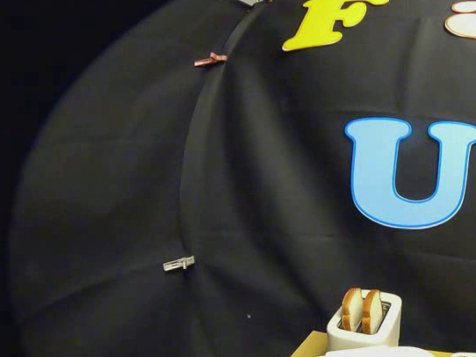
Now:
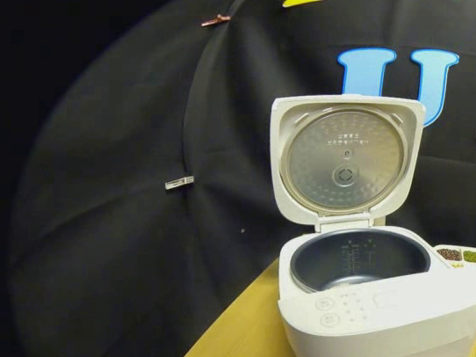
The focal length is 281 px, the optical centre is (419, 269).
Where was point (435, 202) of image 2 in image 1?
[453, 305]
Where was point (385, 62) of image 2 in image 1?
[399, 138]
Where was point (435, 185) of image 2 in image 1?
[453, 288]
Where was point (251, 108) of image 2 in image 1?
[252, 179]
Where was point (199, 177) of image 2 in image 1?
[200, 257]
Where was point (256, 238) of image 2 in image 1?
[261, 325]
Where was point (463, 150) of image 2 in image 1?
out of view
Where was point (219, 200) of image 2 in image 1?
[224, 283]
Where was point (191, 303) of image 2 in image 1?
out of view
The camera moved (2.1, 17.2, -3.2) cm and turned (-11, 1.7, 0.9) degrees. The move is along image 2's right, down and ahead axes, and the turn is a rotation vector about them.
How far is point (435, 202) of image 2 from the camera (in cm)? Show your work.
In image 1: (453, 305)
Lens distortion: too large to triangulate
Depth ≈ 75.6 cm
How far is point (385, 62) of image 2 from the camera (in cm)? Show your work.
In image 1: (399, 138)
Lens distortion: too large to triangulate
Depth ≈ 55.7 cm
